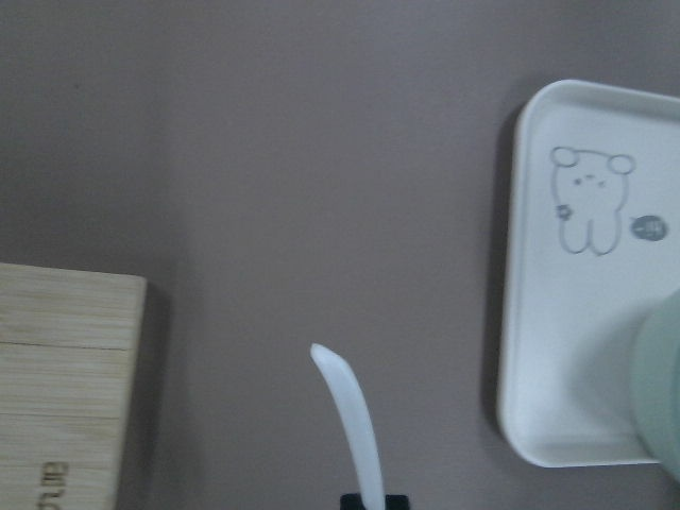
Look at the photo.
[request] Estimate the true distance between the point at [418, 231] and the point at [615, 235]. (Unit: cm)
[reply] 12.8 centimeters.
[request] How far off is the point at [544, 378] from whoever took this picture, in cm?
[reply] 28.5 centimeters.
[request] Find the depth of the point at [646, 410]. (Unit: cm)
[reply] 25.9 centimeters.
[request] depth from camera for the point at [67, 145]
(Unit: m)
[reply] 0.236 meters.
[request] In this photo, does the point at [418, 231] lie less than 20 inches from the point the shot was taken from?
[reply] Yes.
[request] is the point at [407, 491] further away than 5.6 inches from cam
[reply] Yes.
